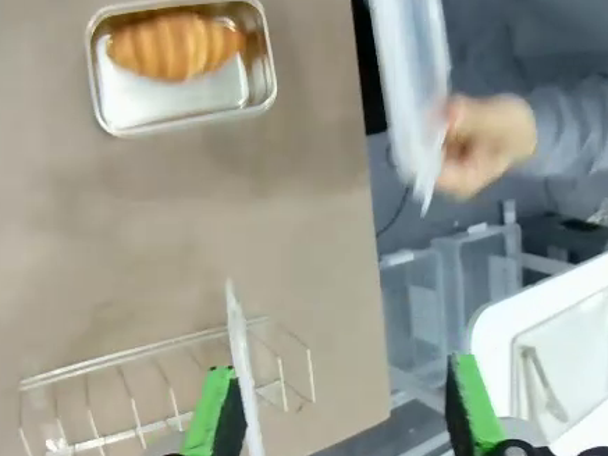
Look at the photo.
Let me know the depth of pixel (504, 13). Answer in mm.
Roughly 562 millimeters
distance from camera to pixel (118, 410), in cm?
Roughly 50.7 centimeters
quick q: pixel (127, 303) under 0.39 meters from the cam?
No
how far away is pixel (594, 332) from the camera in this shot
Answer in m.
Roughly 0.960 meters
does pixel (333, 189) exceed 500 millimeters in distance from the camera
Yes
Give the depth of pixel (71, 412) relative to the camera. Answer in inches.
Roughly 19.1 inches
